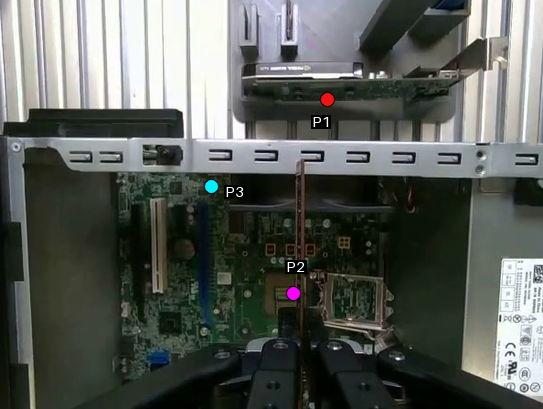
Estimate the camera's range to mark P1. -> 0.316 meters
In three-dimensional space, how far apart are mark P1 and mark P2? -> 0.180 meters
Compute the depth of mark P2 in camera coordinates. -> 0.341 meters
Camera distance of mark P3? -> 0.336 meters
